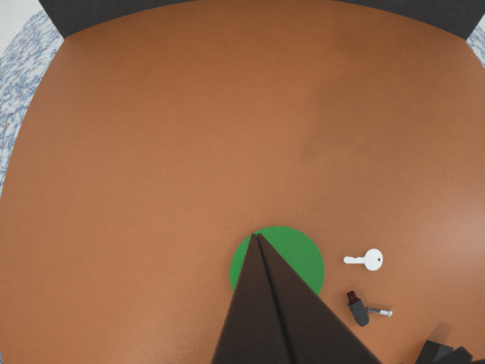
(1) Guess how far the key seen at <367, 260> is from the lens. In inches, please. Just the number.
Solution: 9.1
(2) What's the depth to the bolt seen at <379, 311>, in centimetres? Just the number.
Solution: 20.7
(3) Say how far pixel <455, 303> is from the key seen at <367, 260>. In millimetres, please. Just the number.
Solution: 184
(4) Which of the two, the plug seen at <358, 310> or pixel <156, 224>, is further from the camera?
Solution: pixel <156, 224>
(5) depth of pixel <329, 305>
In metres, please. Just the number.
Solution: 0.221
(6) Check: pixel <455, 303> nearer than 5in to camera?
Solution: Nope
